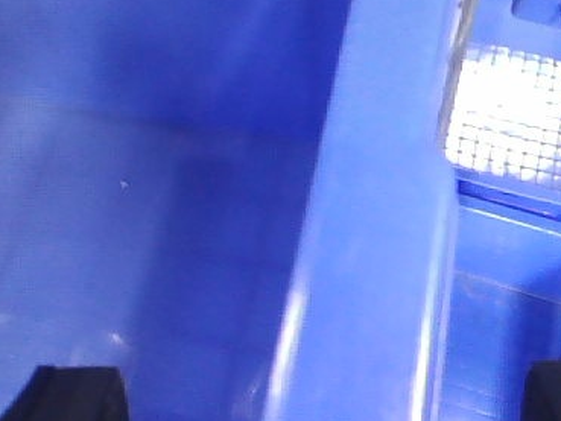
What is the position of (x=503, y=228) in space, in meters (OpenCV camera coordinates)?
(0.242, 0.020, 0.810)

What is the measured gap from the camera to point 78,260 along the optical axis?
0.305 meters

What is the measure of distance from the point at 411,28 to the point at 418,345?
0.067 metres

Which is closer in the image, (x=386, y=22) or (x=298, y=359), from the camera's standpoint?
(x=298, y=359)

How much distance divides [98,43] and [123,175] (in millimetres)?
58

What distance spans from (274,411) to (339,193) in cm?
4.0

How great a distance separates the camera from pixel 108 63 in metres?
0.301

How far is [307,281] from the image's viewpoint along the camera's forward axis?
127mm

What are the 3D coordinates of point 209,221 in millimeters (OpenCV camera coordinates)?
(-29, 5, 314)

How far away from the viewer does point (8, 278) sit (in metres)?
0.303

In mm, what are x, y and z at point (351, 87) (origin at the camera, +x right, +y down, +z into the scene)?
(15, -25, 153)

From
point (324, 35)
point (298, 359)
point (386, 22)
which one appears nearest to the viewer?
point (298, 359)

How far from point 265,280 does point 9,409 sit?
0.661 feet

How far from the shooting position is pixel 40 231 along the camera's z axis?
0.312 metres

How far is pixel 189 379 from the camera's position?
0.931 ft

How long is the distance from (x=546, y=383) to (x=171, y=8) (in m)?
0.199

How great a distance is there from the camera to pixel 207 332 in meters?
0.292

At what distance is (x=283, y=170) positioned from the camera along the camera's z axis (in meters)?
0.325

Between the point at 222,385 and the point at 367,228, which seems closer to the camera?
the point at 367,228

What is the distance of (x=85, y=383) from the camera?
10.7cm

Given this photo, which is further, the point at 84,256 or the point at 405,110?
the point at 84,256

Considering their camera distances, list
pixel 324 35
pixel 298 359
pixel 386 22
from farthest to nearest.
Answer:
1. pixel 324 35
2. pixel 386 22
3. pixel 298 359
